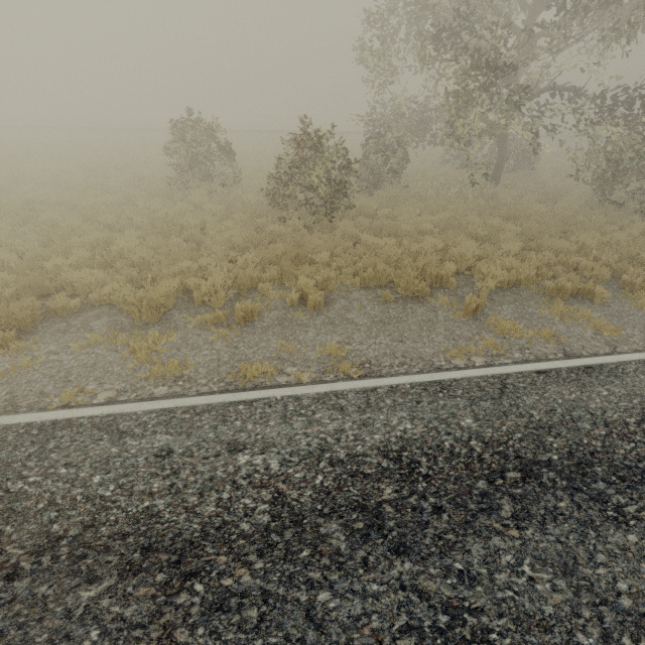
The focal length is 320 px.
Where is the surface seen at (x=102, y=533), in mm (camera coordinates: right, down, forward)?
(-2068, 1983, 3029)

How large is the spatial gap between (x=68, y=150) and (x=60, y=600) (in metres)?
29.6

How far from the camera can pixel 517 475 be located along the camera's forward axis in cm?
358

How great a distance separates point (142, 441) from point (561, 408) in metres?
5.49

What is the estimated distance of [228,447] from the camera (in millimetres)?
3832

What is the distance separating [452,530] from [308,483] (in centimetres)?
146

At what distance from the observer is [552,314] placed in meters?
6.81

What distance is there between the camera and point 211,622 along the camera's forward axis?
98.8 inches

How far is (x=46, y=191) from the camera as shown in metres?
13.4

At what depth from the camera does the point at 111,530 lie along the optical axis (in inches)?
120

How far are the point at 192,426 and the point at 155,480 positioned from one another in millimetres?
739

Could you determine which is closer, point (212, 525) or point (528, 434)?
point (212, 525)

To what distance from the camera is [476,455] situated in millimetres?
3793

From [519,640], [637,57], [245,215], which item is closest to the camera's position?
[519,640]

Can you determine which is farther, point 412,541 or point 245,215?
point 245,215

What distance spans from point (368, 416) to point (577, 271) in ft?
26.1

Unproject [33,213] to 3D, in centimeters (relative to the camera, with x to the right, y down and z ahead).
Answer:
(-951, -360, 1062)

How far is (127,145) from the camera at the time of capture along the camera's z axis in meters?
26.0

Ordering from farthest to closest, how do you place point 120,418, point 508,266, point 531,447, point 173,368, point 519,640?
1. point 508,266
2. point 173,368
3. point 120,418
4. point 531,447
5. point 519,640

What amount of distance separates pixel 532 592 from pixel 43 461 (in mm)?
5062

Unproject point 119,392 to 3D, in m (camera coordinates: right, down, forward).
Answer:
(-3.01, 1.04, 4.77)

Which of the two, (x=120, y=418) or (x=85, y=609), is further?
(x=120, y=418)

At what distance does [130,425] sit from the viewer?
410 cm
